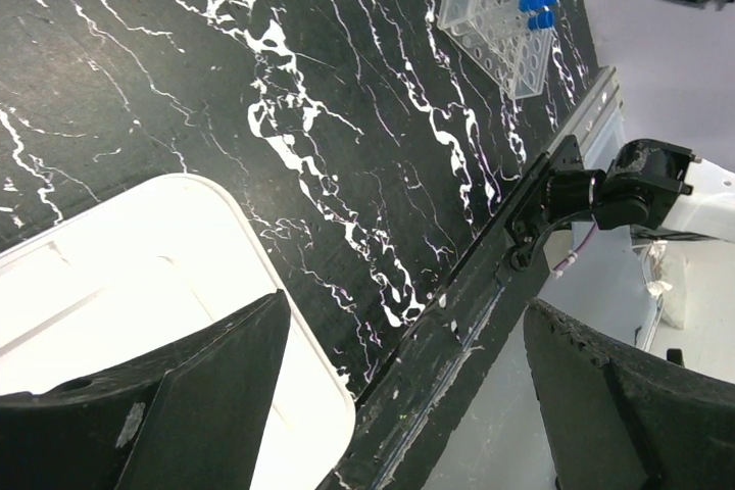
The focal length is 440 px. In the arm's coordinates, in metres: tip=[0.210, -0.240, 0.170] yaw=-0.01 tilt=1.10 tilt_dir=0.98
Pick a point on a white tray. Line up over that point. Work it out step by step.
White tray: at (148, 267)
Going straight down, the gripper lands at: (212, 274)
Gap right in the picture ~ -0.032 m
Gap up in the picture ~ 0.006 m
Picture right, in the arm's axes = (cos(yaw), sin(yaw)) = (cos(-0.01), sin(-0.01)) = (1.000, -0.010)
Picture up, in the arm's axes = (-sin(yaw), cos(yaw)) = (0.010, 1.000)
Move = gap right * picture right + gap up * picture up = -0.032 * (1.000, -0.010) + 0.006 * (0.010, 1.000) = (-0.032, 0.006) m
Target = tip + move = (0.210, -0.240) + (-0.032, 0.006) = (0.178, -0.234) m
Length of the move = sqrt((-0.032)**2 + 0.006**2) = 0.033 m
Lined up to begin with (within 0.02 m)? 0.033 >= 0.02, so no
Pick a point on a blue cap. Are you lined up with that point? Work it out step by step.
Blue cap: at (542, 20)
Going straight down, the gripper lands at: (212, 274)
Gap right in the picture ~ 0.232 m
Gap up in the picture ~ 0.198 m
Picture right, in the arm's axes = (cos(yaw), sin(yaw)) = (cos(-0.01), sin(-0.01)) = (1.000, -0.010)
Picture up, in the arm's axes = (-sin(yaw), cos(yaw)) = (0.010, 1.000)
Move = gap right * picture right + gap up * picture up = 0.232 * (1.000, -0.010) + 0.198 * (0.010, 1.000) = (0.234, 0.196) m
Target = tip + move = (0.210, -0.240) + (0.234, 0.196) = (0.444, -0.044) m
Length of the move = sqrt(0.234**2 + 0.196**2) = 0.305 m
Lined up (within 0.02 m)? 0.305 >= 0.02, so no
